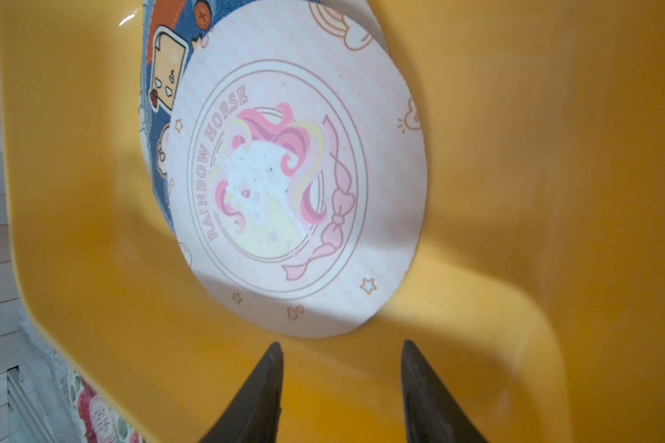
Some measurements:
How far to the left or right of where the gripper is pointing is the round pale pink coaster located at (294, 175)? Answer in metres. No need to be exact.
0.03m left

Does the TCP fall short of the round pale pink coaster located at (294, 175) after 0.03m along its heading?
Yes

how far from the shallow yellow plastic storage box located at (548, 144) are the gripper tips right now
Answer in metres. No need to be exact.
~0.11m

From the fingertips, how far forward (along the gripper axis) is the round dark blue cartoon coaster located at (163, 64)? Answer in metres. No need to be exact.
~0.13m

in the cam frame, jaws up or down toward the round pale pink coaster located at (294, 175)
Up

How far is the round dark blue cartoon coaster located at (163, 64) displaced sideways from the gripper fingers? Answer in metres. No need to be exact.
0.12m left

how far is the round dark blue cartoon coaster located at (163, 64) off the gripper line vertically in the hand cam
Answer in metres. No need to be exact.
0.09m up

